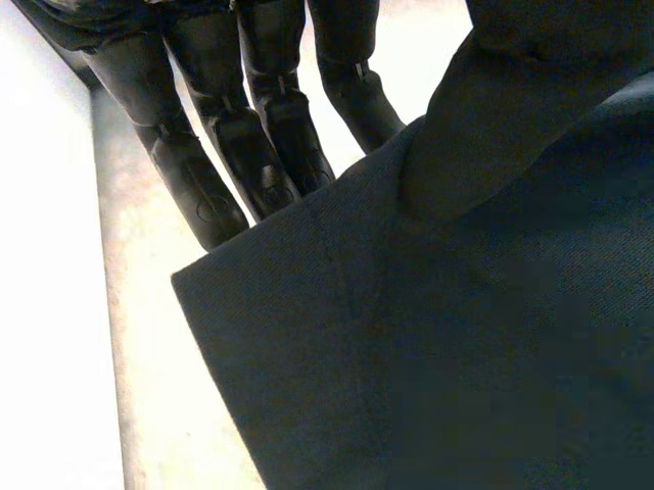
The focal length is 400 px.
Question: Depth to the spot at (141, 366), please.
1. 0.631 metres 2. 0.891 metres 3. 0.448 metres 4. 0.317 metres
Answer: 1

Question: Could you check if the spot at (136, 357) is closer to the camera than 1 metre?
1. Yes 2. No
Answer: 1

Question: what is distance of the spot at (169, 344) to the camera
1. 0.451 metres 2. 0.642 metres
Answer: 2

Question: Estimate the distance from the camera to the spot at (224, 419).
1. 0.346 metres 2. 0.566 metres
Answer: 2

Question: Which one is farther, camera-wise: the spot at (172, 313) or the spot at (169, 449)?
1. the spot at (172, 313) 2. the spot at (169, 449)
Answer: 1

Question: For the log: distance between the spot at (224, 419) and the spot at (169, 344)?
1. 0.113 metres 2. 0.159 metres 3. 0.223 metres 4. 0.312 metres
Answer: 2

